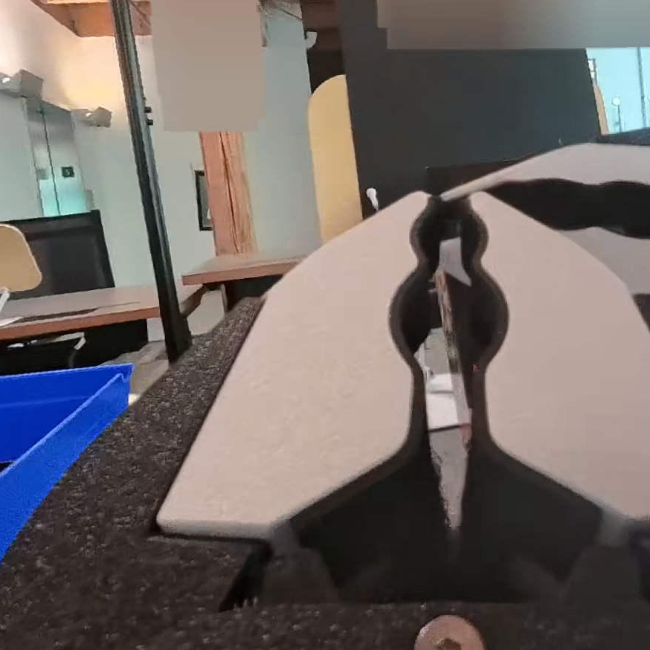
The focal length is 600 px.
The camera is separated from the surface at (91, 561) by 7.2 centimeters.
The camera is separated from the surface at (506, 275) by 9.5 centimeters.
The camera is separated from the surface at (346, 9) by 62.3 centimeters.
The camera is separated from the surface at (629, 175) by 15.3 centimeters.
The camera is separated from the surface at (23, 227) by 290.5 centimeters.
